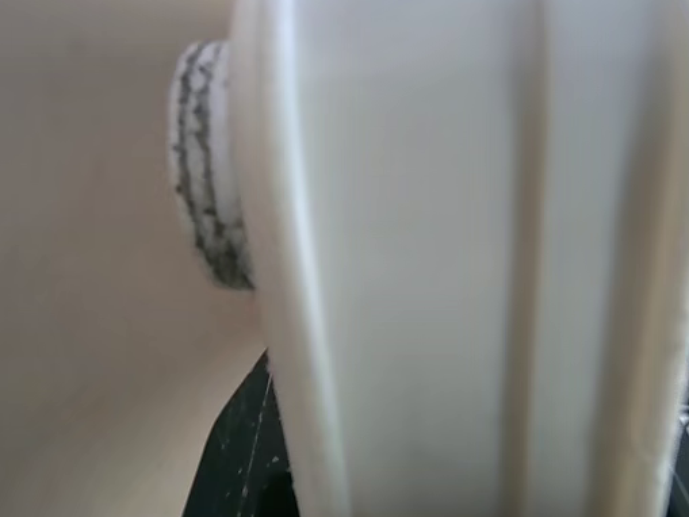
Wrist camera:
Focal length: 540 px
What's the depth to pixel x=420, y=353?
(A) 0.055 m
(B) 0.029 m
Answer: A
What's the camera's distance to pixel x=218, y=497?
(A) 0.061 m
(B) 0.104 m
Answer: A
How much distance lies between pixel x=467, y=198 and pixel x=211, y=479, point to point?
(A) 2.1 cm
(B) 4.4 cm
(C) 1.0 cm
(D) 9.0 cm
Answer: B
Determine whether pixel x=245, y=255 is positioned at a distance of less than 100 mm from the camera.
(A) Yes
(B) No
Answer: A
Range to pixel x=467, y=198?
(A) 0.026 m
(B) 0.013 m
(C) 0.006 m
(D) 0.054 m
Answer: D
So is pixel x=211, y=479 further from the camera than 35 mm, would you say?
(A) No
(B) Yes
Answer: B
